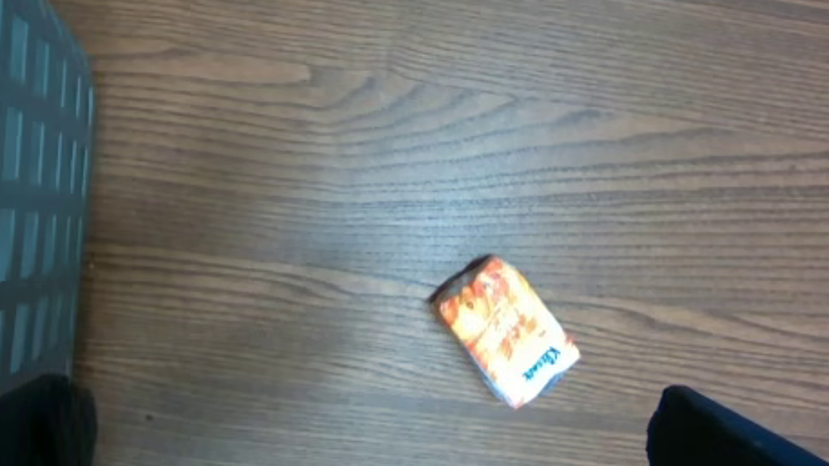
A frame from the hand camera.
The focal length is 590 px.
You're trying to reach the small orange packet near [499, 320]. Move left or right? right
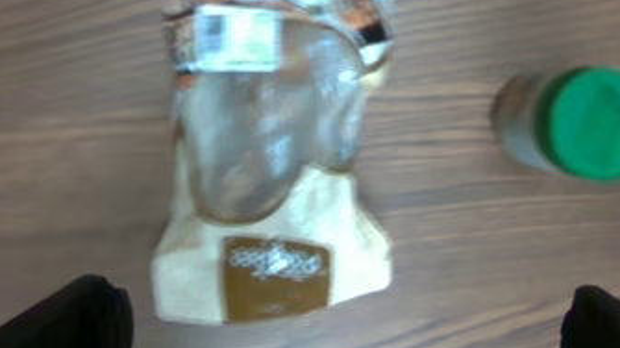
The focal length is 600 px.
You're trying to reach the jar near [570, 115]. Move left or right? right
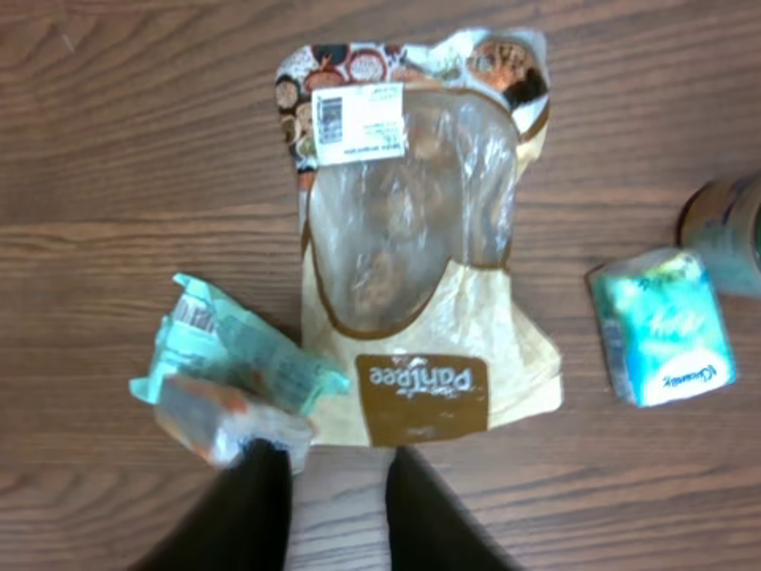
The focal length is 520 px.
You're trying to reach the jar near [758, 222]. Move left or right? right
